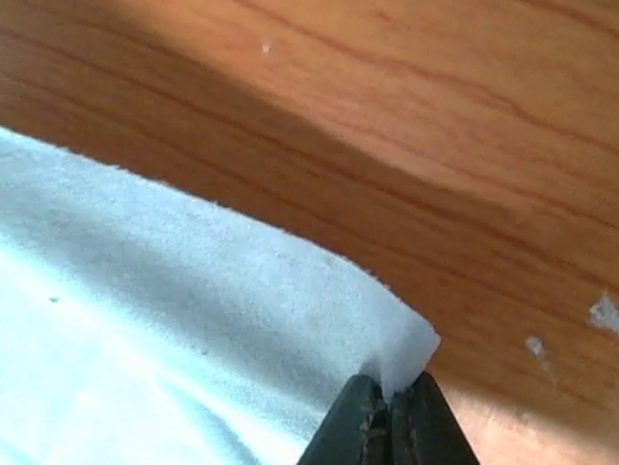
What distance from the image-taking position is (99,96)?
11.8 centimetres

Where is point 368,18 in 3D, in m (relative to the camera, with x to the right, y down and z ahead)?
(0.009, -0.033, 0.095)

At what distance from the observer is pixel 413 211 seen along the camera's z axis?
100 millimetres

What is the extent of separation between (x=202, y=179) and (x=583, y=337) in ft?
0.227

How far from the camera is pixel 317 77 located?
100 mm

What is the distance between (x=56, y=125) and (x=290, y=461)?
0.251 ft

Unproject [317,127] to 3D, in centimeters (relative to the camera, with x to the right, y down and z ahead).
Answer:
(0.1, -1.7, 10.3)

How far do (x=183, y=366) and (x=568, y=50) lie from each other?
0.087 m

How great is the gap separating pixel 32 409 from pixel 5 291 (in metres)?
0.027

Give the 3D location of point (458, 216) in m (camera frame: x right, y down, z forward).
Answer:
(0.024, -0.003, 0.097)

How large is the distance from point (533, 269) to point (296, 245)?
3.9 cm

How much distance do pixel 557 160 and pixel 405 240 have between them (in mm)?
27

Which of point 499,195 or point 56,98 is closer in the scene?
point 499,195

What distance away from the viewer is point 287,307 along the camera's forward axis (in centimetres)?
11.0

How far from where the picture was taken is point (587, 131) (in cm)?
8.6

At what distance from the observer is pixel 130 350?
0.418ft

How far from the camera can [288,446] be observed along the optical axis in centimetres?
11.8

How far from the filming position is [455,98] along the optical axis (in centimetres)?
9.3

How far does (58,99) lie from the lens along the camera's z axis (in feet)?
0.398

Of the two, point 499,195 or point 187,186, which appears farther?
point 187,186
